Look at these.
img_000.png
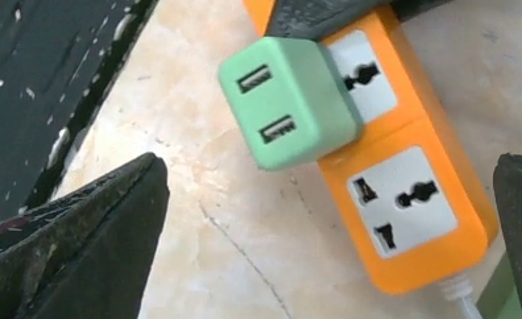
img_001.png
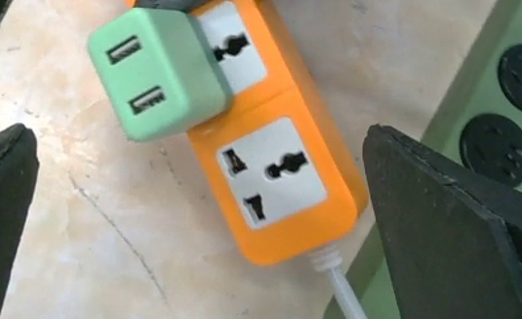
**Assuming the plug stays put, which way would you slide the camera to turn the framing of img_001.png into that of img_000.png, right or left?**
Left

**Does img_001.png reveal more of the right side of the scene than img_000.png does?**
Yes

